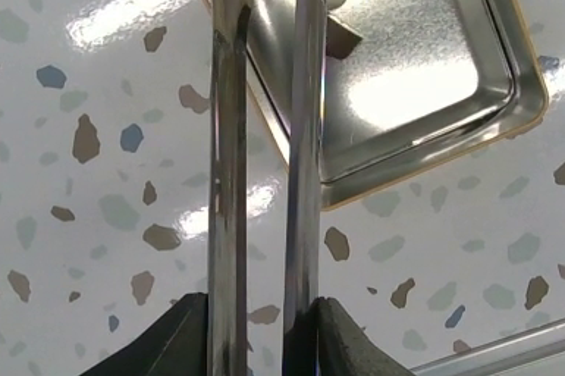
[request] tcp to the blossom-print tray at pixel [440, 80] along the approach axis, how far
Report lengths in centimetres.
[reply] 15.6 centimetres more.
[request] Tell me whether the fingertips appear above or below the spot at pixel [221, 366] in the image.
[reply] In the image, the fingertips are above the spot at pixel [221, 366].
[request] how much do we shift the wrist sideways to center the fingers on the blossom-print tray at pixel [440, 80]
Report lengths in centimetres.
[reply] For the blossom-print tray at pixel [440, 80]: 8.3 centimetres to the right.
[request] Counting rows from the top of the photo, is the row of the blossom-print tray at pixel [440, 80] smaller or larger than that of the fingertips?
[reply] The row number is smaller for the blossom-print tray at pixel [440, 80].
